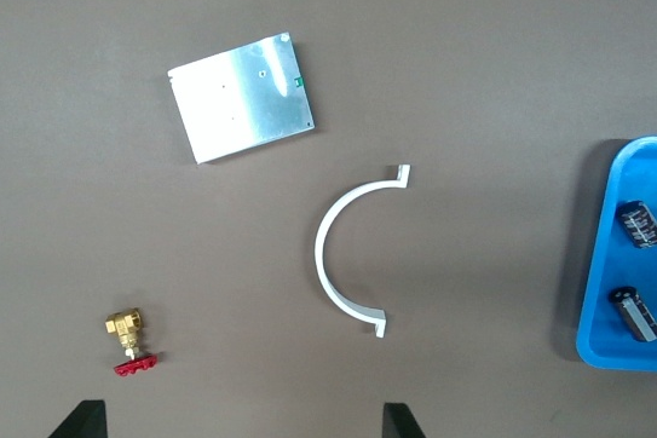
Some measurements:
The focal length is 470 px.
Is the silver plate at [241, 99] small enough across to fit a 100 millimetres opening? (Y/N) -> N
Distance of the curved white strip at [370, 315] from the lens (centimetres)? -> 54.6 centimetres
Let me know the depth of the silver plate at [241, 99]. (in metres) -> 0.483 metres
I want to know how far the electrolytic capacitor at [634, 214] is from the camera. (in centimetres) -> 50.5 centimetres
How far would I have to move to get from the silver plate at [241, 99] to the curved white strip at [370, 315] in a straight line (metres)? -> 0.280 metres
